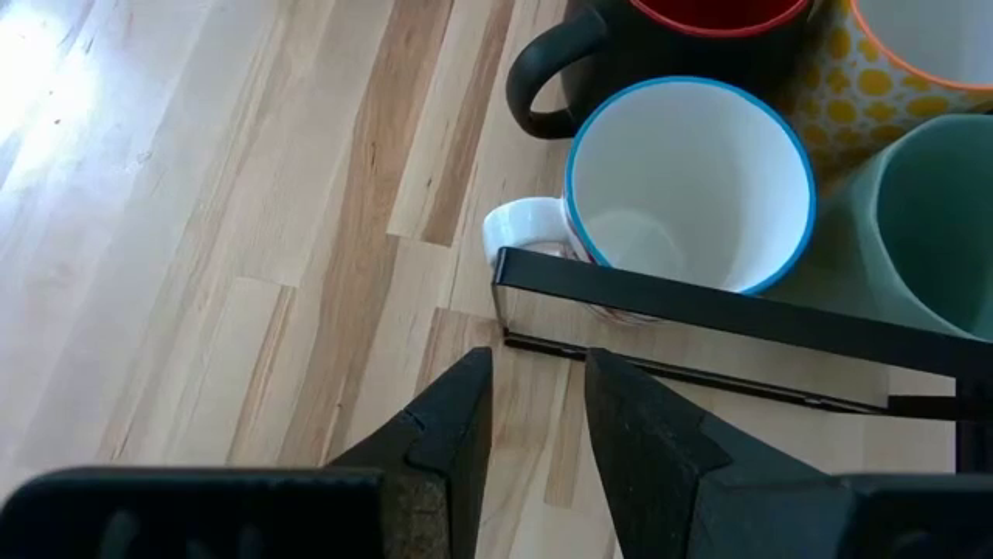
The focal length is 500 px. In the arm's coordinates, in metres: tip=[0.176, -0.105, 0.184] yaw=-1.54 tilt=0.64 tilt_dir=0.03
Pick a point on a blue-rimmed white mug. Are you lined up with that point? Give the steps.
Blue-rimmed white mug: at (692, 185)
Going straight down, the gripper lands at: (519, 409)
Gap right in the picture ≈ 0.074 m
Gap up in the picture ≈ 0.091 m
Picture right, in the arm's axes = (cos(yaw), sin(yaw)) = (cos(-1.54), sin(-1.54)) = (0.031, -1.000)
Picture up, in the arm's axes = (-sin(yaw), cos(yaw)) = (1.000, 0.031)
Move = gap right × picture right + gap up × picture up = 0.074 × (0.031, -1.000) + 0.091 × (1.000, 0.031) = (0.093, -0.071) m
New position = tip + move = (0.176, -0.105) + (0.093, -0.071) = (0.269, -0.176) m
Distance to move = √(0.093² + (-0.071)²) = 0.117 m
Lined up (within 0.02 m)? 0.117 ≥ 0.02, so no
